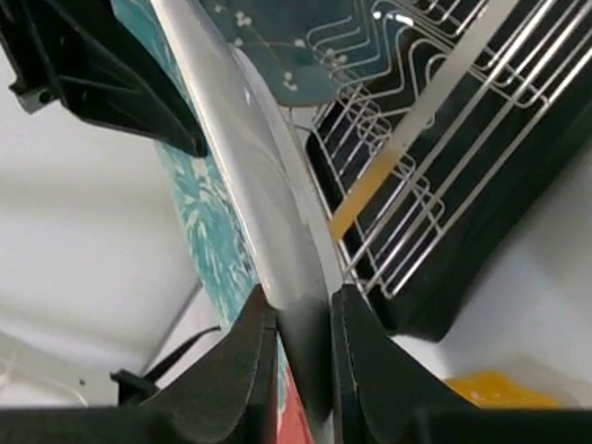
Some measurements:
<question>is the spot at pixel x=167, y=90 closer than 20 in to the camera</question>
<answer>yes</answer>
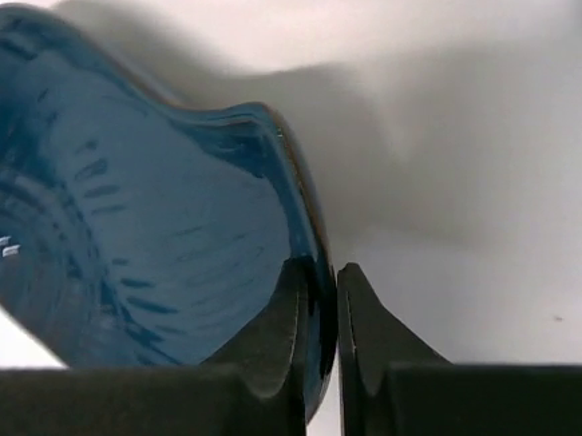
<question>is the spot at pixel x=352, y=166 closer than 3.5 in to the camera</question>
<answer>no</answer>
